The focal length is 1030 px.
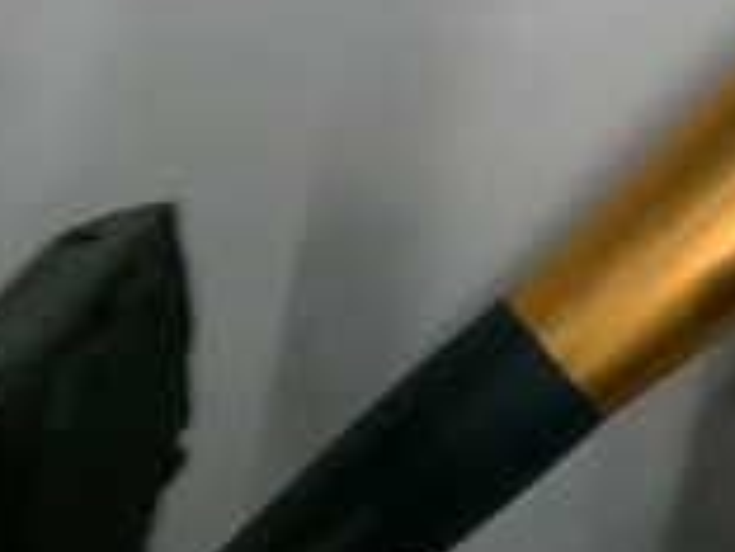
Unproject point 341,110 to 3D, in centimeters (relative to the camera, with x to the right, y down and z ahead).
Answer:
(-0.3, -1.9, 11.8)

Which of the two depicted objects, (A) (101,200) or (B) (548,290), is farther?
(A) (101,200)

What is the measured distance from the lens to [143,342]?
8.6 cm

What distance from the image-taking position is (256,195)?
12.0 centimetres

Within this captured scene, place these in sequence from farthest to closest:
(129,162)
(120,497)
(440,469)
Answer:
1. (129,162)
2. (440,469)
3. (120,497)

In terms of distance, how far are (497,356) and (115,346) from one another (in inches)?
1.52

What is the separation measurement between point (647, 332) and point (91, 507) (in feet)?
0.17

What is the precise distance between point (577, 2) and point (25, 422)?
7.7cm

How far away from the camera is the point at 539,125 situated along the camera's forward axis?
0.12 m

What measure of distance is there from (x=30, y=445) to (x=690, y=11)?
84mm

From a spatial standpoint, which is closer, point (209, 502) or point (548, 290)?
point (548, 290)

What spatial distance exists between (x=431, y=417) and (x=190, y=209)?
1.55 inches

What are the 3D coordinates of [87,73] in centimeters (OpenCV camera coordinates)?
(-3.3, -2.4, 12.3)

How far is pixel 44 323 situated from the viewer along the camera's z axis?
0.07 metres

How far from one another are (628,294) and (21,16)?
0.08 metres

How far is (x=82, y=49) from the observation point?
4.84 inches

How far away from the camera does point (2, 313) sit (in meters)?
0.08

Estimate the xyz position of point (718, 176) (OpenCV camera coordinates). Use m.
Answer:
(0.034, -0.010, 0.097)

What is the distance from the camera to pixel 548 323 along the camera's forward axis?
9.9cm

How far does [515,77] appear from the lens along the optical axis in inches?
4.54

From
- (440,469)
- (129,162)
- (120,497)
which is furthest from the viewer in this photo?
(129,162)

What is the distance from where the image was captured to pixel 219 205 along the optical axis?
4.76 inches

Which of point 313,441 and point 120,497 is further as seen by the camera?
point 313,441
